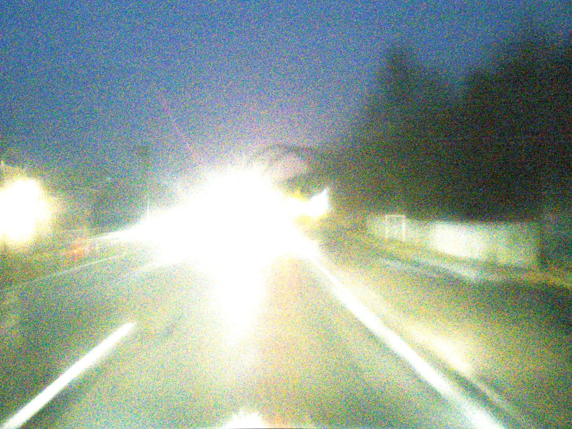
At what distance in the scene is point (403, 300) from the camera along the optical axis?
9.27m

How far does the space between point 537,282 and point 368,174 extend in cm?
2500

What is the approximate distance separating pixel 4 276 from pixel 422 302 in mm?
11274

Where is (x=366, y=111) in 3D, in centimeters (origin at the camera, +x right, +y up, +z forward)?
(470, 577, 3391)

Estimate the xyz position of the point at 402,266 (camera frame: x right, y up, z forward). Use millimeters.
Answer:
(2972, -1260, 14855)

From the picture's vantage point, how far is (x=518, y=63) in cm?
1005

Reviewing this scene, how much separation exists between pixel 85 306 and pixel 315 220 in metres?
61.8

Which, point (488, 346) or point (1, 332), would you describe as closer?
point (488, 346)

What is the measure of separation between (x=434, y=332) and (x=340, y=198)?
5649cm

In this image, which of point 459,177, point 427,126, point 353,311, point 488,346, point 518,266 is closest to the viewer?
point 488,346

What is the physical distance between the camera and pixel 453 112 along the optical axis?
32705 mm

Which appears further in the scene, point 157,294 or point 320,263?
point 320,263

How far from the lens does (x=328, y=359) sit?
616 cm

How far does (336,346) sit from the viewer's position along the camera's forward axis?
6.70m

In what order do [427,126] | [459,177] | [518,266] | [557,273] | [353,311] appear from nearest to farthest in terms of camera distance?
[353,311] → [557,273] → [518,266] → [427,126] → [459,177]

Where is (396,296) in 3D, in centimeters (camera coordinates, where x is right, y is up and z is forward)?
(185, -131, 973)

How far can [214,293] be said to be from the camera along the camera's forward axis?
1116 centimetres

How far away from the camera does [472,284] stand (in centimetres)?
1078

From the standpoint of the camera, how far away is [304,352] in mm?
6676

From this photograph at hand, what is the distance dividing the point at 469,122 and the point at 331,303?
3914cm

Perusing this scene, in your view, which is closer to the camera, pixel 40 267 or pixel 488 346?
pixel 488 346

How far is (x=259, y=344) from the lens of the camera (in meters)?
6.93

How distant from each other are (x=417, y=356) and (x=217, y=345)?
2.27 m
